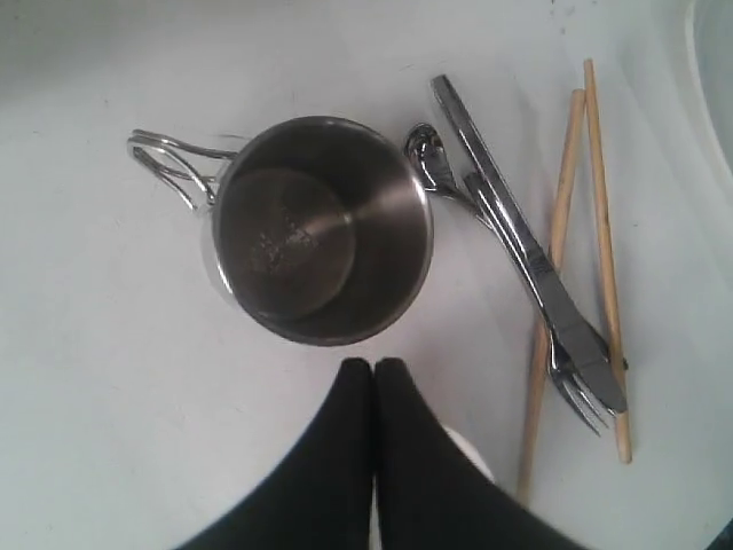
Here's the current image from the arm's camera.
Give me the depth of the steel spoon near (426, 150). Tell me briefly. Maybe 30.1 cm.
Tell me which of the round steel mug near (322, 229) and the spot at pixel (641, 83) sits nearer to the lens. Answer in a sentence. The round steel mug near (322, 229) is the nearer one.
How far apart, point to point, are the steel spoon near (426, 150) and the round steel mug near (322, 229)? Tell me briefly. About 7.3 cm apart.
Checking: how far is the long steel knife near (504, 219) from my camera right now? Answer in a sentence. The long steel knife near (504, 219) sits about 31.1 cm away.
